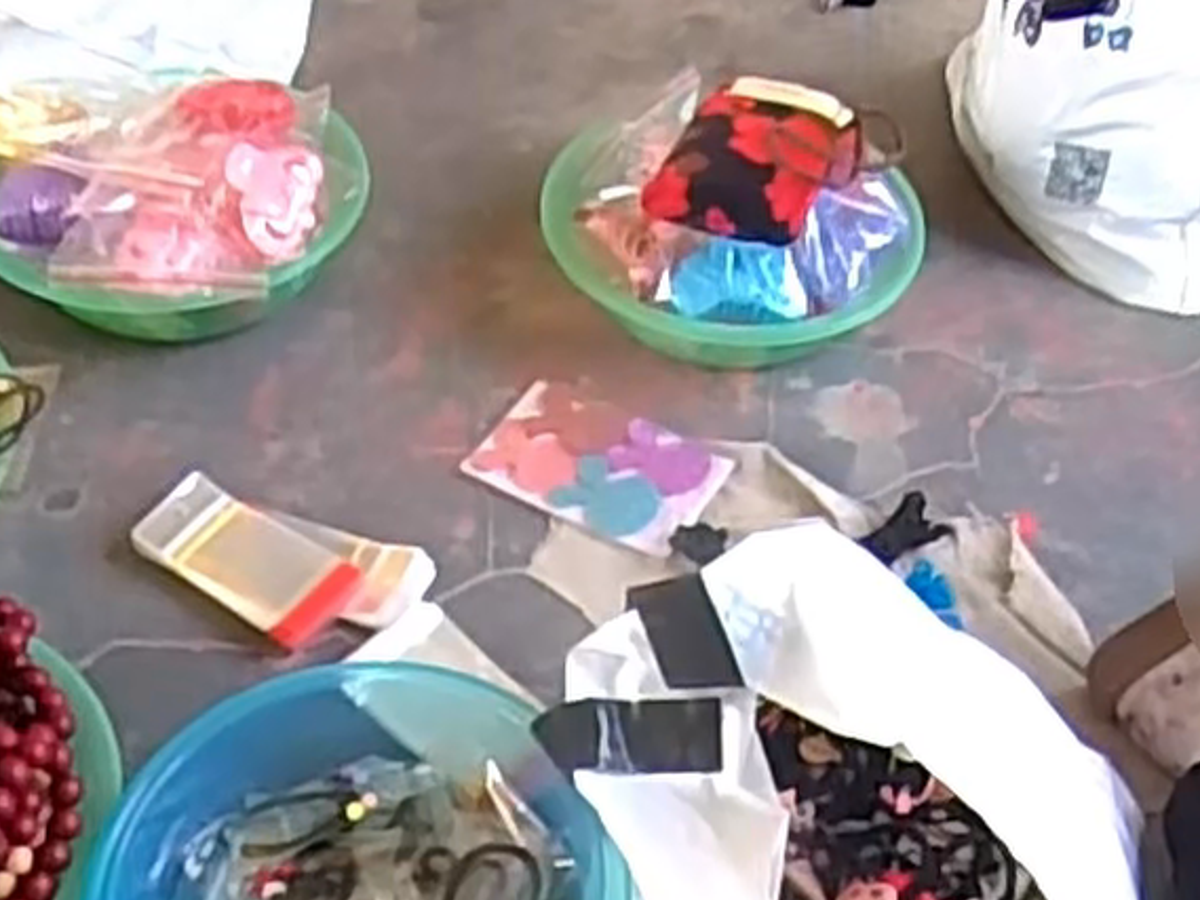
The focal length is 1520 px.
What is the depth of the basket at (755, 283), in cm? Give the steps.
Edge pixels: (539, 217), (926, 220)
True span ≈ 24.6 cm
Span in the image = √((926 − 539)² + (220 − 217)²) = 387 px
Depth = focal length × true span / span in the image = 1520 × 24.6 / 387 = 96.6 cm
